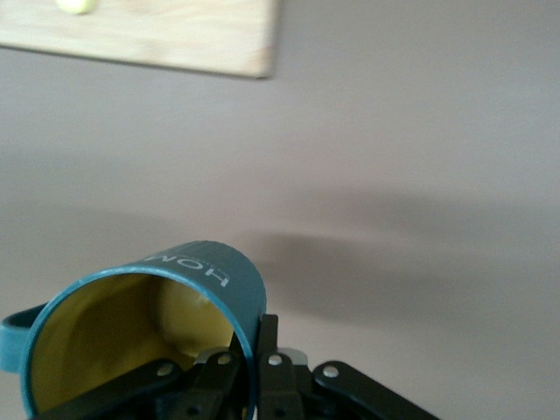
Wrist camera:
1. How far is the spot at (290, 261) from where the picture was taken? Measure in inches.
Along the camera's viewing axis, the spot at (290, 261) is 12.9 in out.
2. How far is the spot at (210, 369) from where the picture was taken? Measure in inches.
Seen from the camera, the spot at (210, 369) lies at a depth of 4.4 in.
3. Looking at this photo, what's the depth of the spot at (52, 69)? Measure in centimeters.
The distance from the camera to the spot at (52, 69) is 30.7 cm.
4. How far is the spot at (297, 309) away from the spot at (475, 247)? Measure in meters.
The actual distance between the spot at (297, 309) and the spot at (475, 247) is close to 0.177 m.
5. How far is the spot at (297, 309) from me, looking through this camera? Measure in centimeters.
The range from the camera to the spot at (297, 309) is 33.8 cm.
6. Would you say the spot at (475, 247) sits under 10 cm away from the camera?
No.
